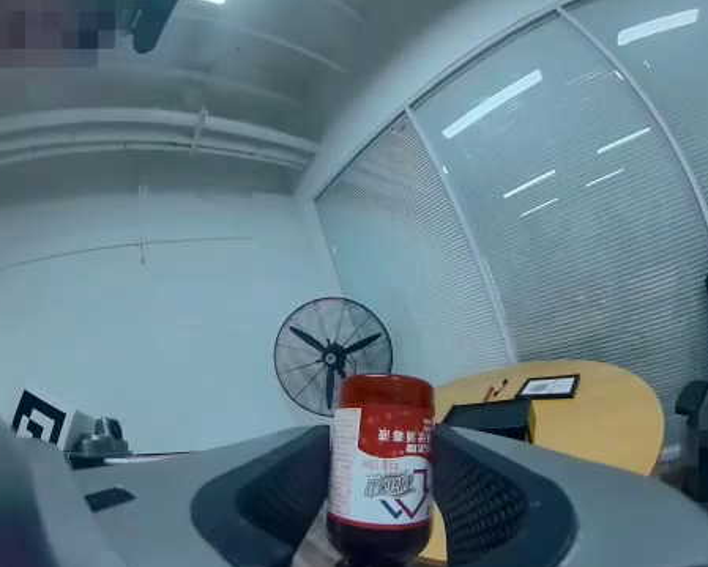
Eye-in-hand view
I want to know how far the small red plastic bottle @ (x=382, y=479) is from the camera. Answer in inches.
3.2 inches.
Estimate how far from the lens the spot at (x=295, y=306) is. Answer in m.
Maybe 1.808 metres.
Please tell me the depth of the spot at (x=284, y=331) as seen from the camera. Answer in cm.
Depth: 147.0 centimetres.
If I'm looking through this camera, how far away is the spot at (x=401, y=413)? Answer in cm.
It's roughly 9.2 centimetres from the lens.
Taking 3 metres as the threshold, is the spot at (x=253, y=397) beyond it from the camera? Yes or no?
no
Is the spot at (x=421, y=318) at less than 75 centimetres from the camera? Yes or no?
no
